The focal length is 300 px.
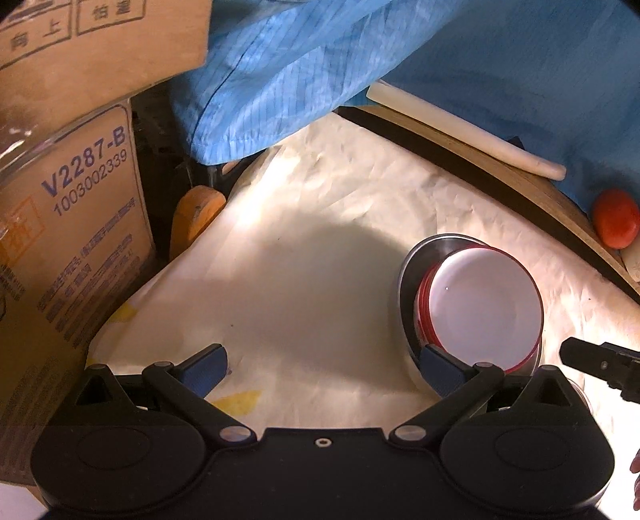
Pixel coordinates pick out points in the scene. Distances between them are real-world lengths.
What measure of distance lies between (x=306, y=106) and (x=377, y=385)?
20.1 centimetres

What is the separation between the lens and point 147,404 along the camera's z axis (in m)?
0.083

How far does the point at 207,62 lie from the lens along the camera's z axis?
0.373 ft

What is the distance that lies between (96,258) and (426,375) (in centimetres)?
17.8

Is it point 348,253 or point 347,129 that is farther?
point 347,129

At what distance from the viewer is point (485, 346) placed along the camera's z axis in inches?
6.38

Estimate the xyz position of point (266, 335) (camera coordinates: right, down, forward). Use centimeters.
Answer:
(-3.5, 3.8, 18.7)

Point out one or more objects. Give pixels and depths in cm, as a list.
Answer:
- steel bowl [412,276]: 18.0 cm

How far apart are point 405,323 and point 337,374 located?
2.20 inches

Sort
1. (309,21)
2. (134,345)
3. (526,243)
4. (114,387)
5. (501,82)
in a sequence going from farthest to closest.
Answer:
1. (526,243)
2. (501,82)
3. (134,345)
4. (309,21)
5. (114,387)

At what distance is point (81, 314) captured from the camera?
12.6 cm

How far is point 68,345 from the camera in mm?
119

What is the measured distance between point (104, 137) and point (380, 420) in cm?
22.2

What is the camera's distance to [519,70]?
0.635ft

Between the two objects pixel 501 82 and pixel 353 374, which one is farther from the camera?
pixel 501 82

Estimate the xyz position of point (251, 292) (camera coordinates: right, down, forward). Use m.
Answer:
(-0.046, 0.011, 0.199)

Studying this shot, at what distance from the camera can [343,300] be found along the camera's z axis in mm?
212

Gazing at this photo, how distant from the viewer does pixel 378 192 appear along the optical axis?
275mm
